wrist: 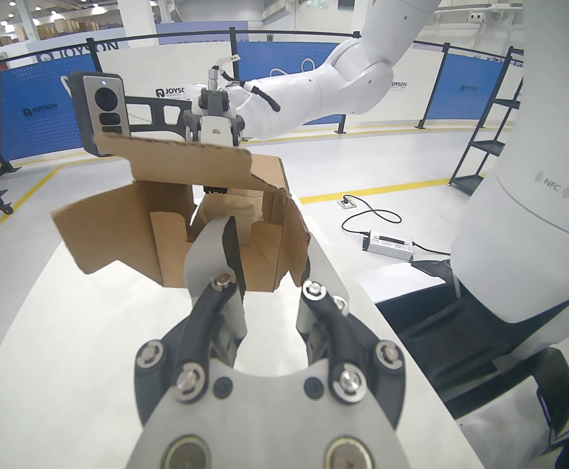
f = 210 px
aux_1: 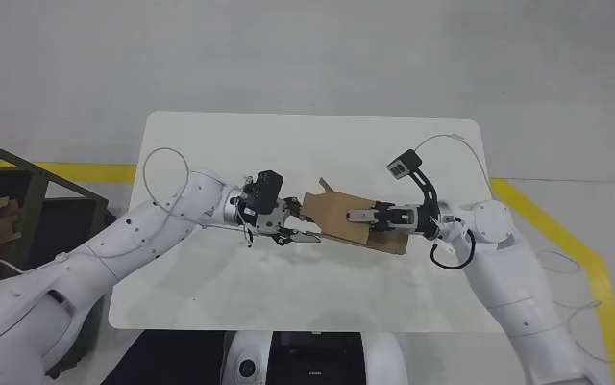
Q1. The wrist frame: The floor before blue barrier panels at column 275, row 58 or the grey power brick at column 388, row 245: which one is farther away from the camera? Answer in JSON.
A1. {"answer": "floor before blue barrier panels"}

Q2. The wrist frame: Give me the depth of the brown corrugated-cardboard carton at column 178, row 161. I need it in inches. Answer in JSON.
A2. {"answer_in": 3.5}

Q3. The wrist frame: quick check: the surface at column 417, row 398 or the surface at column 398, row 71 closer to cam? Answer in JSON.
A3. {"answer": "surface at column 417, row 398"}

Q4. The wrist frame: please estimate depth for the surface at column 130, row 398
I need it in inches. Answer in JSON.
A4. {"answer_in": 9.8}

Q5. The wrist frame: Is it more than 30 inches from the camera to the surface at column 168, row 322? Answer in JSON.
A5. {"answer": false}

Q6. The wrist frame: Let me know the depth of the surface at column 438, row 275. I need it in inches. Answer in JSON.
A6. {"answer_in": 27.6}

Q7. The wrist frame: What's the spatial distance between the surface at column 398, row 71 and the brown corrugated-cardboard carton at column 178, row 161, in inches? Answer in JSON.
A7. {"answer_in": 159.3}

